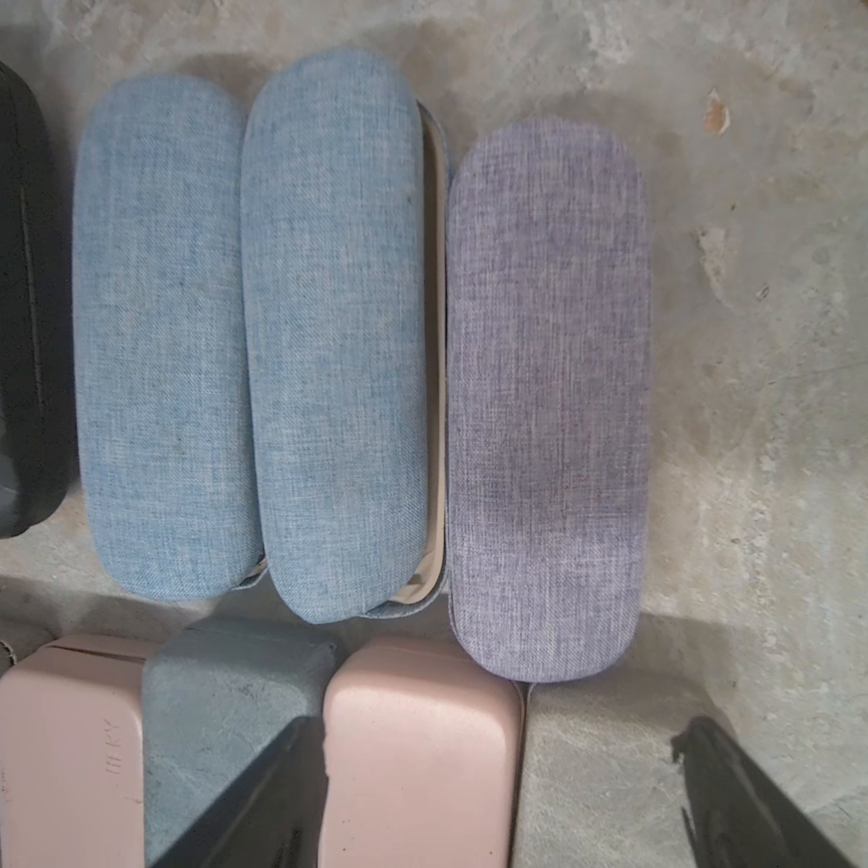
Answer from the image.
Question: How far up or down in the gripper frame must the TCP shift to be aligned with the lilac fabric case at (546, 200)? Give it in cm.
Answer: Up: 8.7 cm

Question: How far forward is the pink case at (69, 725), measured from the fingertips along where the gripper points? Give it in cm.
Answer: 5.8 cm

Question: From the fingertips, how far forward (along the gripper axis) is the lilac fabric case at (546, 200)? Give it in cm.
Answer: 8.9 cm

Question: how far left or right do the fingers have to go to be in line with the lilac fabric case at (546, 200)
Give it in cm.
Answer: Right: 1.2 cm

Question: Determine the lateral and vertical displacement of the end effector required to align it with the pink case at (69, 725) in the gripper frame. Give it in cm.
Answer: Left: 16.4 cm; down: 7.9 cm

